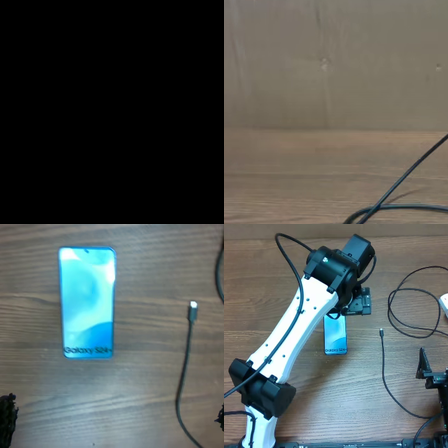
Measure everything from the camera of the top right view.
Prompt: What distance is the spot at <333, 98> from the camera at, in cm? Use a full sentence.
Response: Looking through the camera, the spot at <333, 98> is about 64.0 centimeters away.

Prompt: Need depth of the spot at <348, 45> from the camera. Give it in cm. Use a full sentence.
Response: From the viewpoint of this photo, the spot at <348, 45> is 60.3 centimeters away.

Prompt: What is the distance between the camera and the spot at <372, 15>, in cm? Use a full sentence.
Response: The spot at <372, 15> lies at roughly 57.6 centimeters from the camera.

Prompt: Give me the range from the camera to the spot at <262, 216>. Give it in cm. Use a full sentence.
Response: Along the camera's viewing axis, the spot at <262, 216> is 43.2 centimeters out.

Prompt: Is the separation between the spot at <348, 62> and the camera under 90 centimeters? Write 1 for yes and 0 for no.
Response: 1

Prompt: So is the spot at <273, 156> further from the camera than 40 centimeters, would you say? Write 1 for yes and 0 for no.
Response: 1

